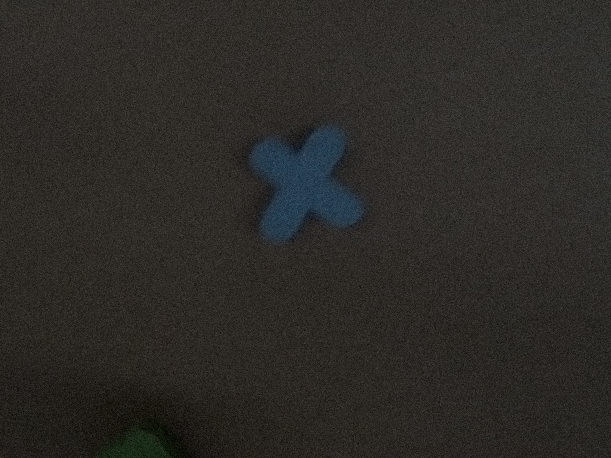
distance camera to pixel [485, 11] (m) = 0.205
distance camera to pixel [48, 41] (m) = 0.192
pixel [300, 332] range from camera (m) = 0.210
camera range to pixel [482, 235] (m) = 0.212
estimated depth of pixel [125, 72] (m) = 0.195
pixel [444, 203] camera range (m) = 0.210
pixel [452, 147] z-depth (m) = 0.208
